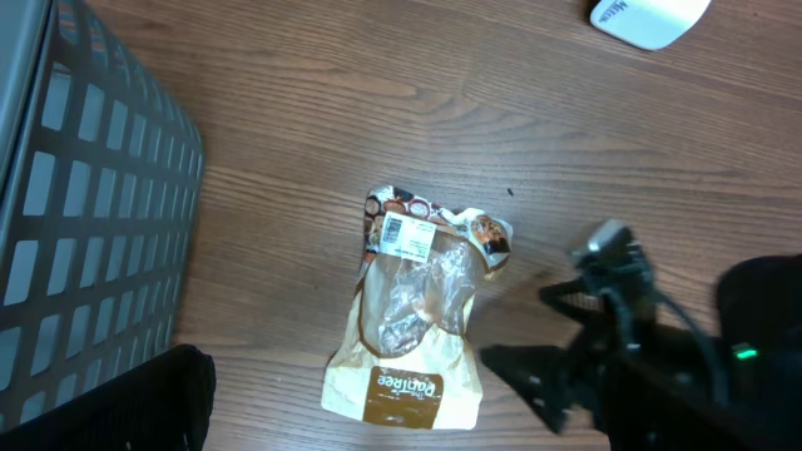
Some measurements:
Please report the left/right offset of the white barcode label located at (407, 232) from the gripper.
Something like 0.004 m to the right.
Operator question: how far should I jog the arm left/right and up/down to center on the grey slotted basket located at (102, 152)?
You'd go 0.154 m to the left and 0.016 m up.
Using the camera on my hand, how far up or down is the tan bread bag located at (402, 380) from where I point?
Estimate: 0.219 m down.
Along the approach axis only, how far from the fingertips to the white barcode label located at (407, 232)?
About 0.269 m.
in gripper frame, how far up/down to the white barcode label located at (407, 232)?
The gripper's vertical error to the white barcode label located at (407, 232), expressed in its own frame, is 0.100 m down.
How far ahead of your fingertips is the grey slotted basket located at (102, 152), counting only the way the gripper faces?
0.131 m along the approach axis.
